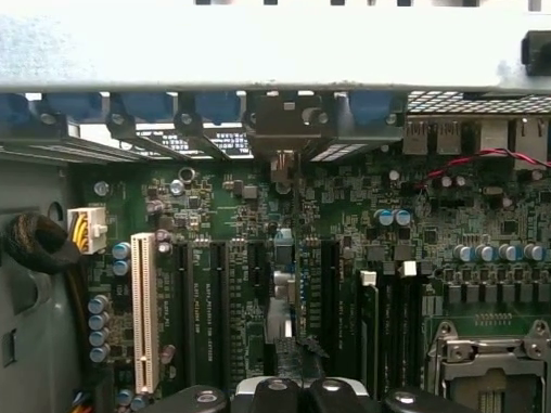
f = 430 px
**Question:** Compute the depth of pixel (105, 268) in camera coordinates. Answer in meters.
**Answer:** 0.236

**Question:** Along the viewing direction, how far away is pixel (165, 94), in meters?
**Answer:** 0.116

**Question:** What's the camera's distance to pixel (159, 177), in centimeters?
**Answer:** 23.6

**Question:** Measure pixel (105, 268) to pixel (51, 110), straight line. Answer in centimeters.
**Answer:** 13.0

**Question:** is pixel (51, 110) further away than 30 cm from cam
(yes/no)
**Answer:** no

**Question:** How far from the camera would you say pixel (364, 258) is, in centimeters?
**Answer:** 23.9

